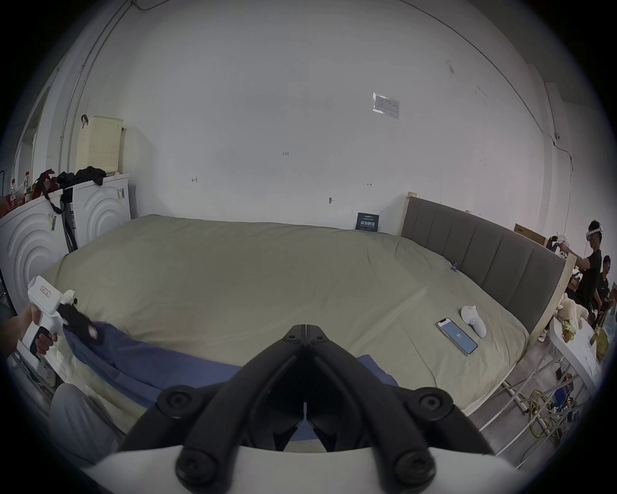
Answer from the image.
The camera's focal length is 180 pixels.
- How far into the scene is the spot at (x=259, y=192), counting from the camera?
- about 115.5 centimetres
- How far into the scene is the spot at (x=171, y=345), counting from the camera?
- about 26.3 centimetres
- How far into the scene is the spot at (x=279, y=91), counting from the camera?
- about 91.0 centimetres
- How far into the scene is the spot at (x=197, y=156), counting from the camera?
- about 100.6 centimetres
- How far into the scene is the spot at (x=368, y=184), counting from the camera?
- about 120.8 centimetres
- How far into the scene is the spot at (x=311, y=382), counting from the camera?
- about 7.8 centimetres
